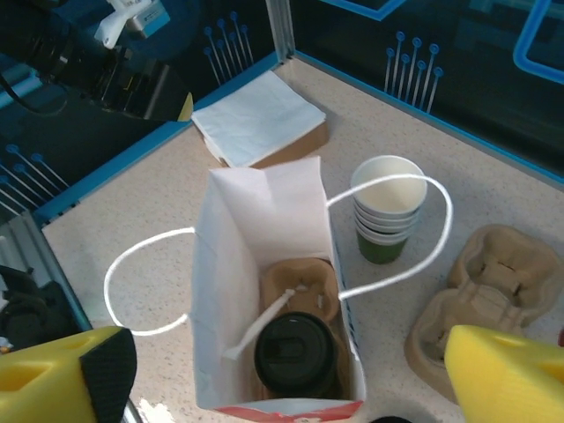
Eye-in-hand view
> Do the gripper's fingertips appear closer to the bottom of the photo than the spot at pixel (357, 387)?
no
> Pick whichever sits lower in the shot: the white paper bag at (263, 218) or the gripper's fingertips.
the gripper's fingertips
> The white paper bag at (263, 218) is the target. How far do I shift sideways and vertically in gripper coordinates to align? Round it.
left by 1 in and down by 4 in
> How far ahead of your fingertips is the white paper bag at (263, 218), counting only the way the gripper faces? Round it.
11 in
